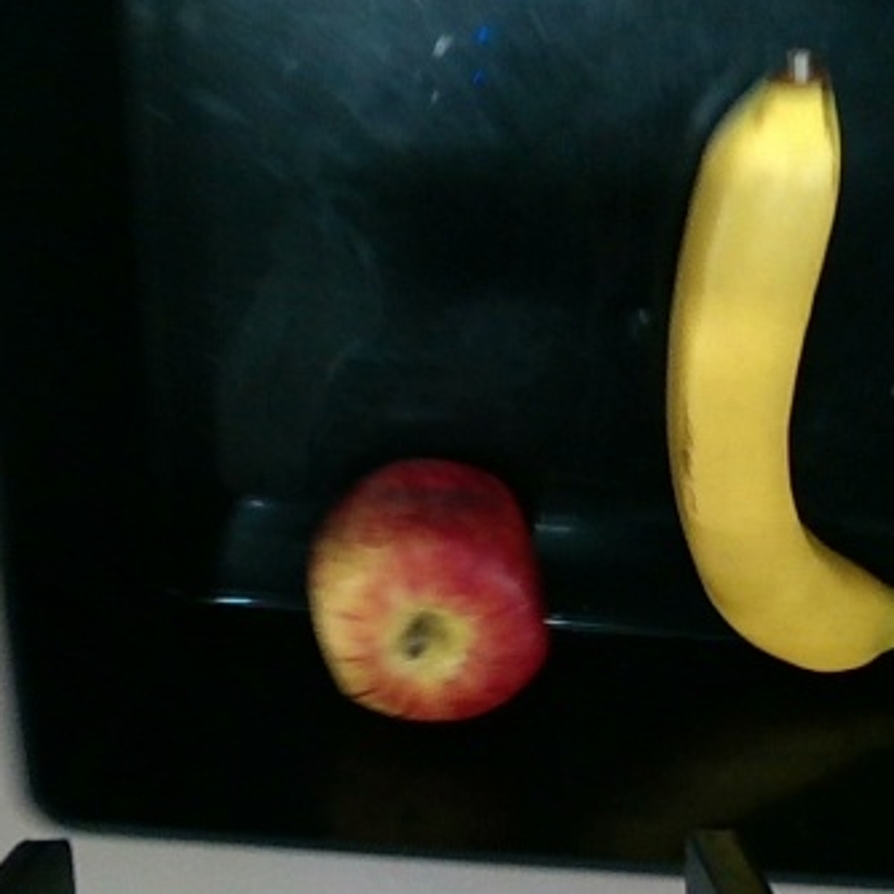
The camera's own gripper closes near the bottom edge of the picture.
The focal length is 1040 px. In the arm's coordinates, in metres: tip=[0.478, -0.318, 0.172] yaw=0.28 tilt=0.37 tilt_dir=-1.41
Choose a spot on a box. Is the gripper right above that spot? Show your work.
Box: at (327, 108)
Where the gripper would land: (443, 411)
Error right in the image ≈ -0.030 m
Error up in the image ≈ 0.092 m
Image right, in the arm's axes = (cos(yaw), sin(yaw)) = (cos(0.28), sin(0.28)) = (0.961, 0.276)
Image up, in the arm's axes = (-sin(yaw), cos(yaw)) = (-0.276, 0.961)
Move = error right × image right + error up × image up = -0.030 × (0.961, 0.276) + 0.092 × (-0.276, 0.961) = (-0.054, 0.080) m
New position = tip + move = (0.478, -0.318) + (-0.054, 0.080) = (0.424, -0.238) m
Distance to move = √((-0.054)² + 0.080²) = 0.097 m
Lined up (within 0.02 m)? 0.097 ≥ 0.02, so no
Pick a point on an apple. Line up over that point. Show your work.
Apple: at (424, 574)
Where the gripper would land: (443, 411)
Error right in the image ≈ -0.002 m
Error up in the image ≈ -0.022 m
Image right, in the arm's axes = (cos(yaw), sin(yaw)) = (cos(0.28), sin(0.28)) = (0.961, 0.276)
Image up, in the arm's axes = (-sin(yaw), cos(yaw)) = (-0.276, 0.961)
Move = error right × image right + error up × image up = -0.002 × (0.961, 0.276) + (-0.022) × (-0.276, 0.961) = (0.004, -0.022) m
New position = tip + move = (0.478, -0.318) + (0.004, -0.022) = (0.482, -0.340) m
Distance to move = √(0.004² + (-0.022)²) = 0.022 m
Already lined up (within 0.02 m)? 0.022 ≥ 0.02, so no
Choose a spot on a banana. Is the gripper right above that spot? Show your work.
Banana: at (761, 207)
Where the gripper would land: (443, 411)
Error right in the image ≈ 0.085 m
Error up in the image ≈ 0.070 m
Image right, in the arm's axes = (cos(yaw), sin(yaw)) = (cos(0.28), sin(0.28)) = (0.961, 0.276)
Image up, in the arm's axes = (-sin(yaw), cos(yaw)) = (-0.276, 0.961)
Move = error right × image right + error up × image up = 0.085 × (0.961, 0.276) + 0.070 × (-0.276, 0.961) = (0.062, 0.091) m
New position = tip + move = (0.478, -0.318) + (0.062, 0.091) = (0.540, -0.227) m
Distance to move = √(0.062² + 0.091²) = 0.110 m
Lined up (within 0.02 m)? 0.110 ≥ 0.02, so no
